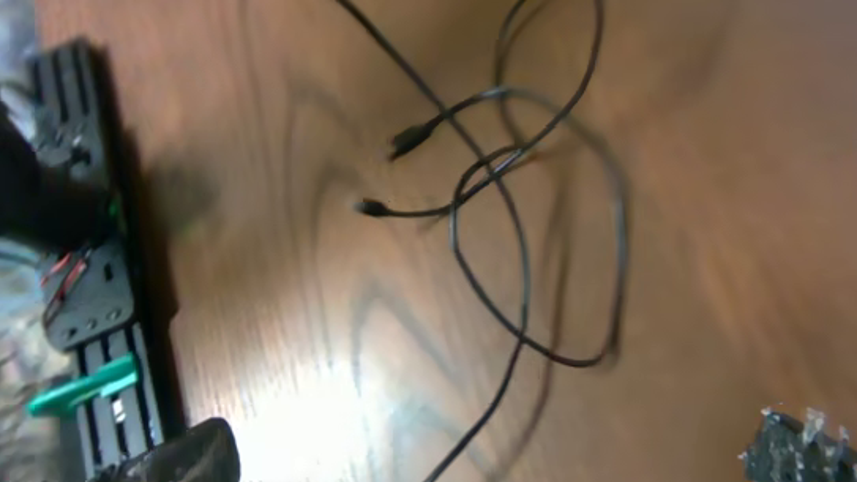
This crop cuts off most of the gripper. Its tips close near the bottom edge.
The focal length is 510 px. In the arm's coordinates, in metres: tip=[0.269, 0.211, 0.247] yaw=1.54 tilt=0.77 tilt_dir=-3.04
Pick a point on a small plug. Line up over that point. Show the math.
Small plug: pixel (417, 133)
Spot straight below the gripper: (534, 461)
Offset right in the picture ≈ -0.089 m
Offset up in the picture ≈ 0.252 m
Picture right, in the arm's axes = (cos(yaw), sin(yaw)) = (cos(1.54), sin(1.54)) = (0.031, 1.000)
Picture up, in the arm's axes = (-sin(yaw), cos(yaw)) = (-1.000, 0.031)
Move = offset right × picture right + offset up × picture up = -0.089 × (0.031, 1.000) + 0.252 × (-1.000, 0.031) = (-0.255, -0.081) m
New position = tip + move = (0.269, 0.211) + (-0.255, -0.081) = (0.014, 0.130) m
Length of the move = √((-0.255)² + (-0.081)²) = 0.268 m
Lined up before the move (within 0.02 m)? 0.268 ≥ 0.02, so no
